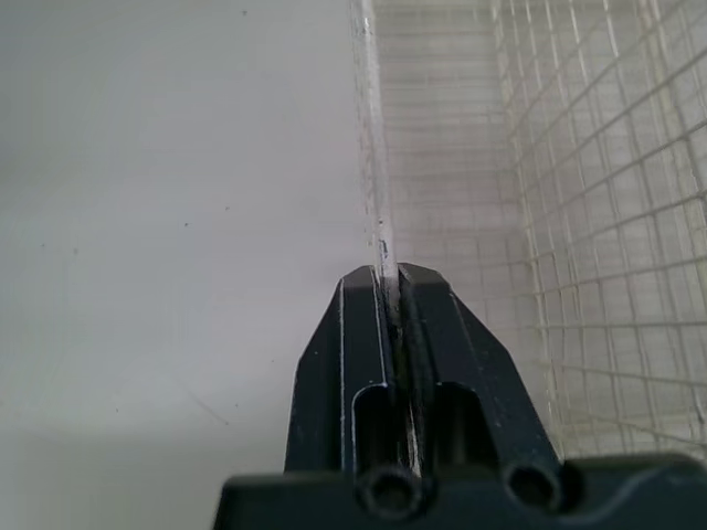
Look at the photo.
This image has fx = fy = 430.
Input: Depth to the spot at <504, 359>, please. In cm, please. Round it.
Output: That's 7 cm.
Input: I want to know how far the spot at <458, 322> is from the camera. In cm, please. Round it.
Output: Roughly 7 cm.
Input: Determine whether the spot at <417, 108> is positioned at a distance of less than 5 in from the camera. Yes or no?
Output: no
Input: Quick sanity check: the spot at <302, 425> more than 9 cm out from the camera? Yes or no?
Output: no
